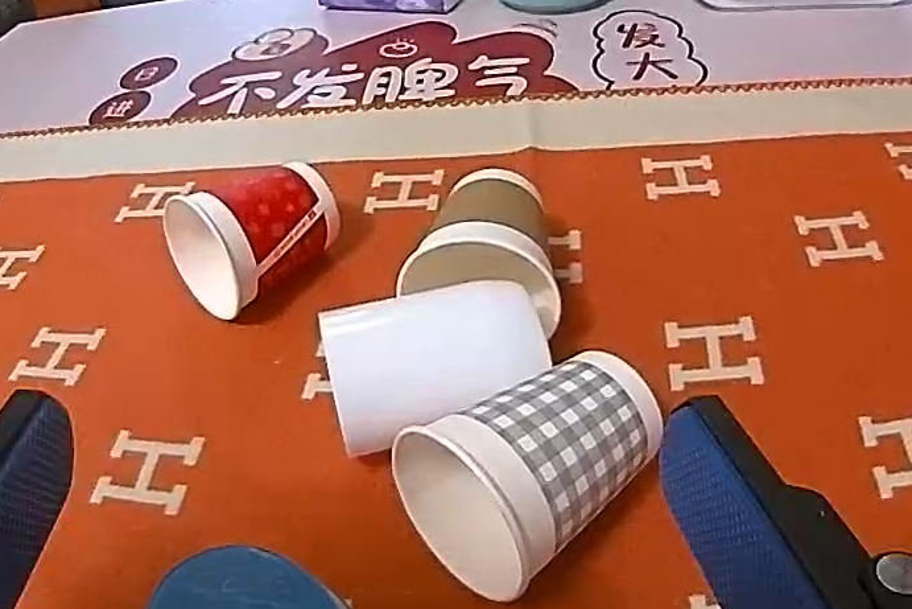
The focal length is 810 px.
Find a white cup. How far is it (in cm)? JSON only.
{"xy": [438, 359], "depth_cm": 32.3}
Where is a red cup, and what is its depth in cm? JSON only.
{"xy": [260, 234], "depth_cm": 41.7}
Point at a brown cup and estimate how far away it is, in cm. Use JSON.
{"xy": [485, 245], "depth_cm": 35.2}
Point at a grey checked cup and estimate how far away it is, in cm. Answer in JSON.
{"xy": [537, 469], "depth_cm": 25.6}
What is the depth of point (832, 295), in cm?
37.0
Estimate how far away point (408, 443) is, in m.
0.289
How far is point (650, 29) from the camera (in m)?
0.657
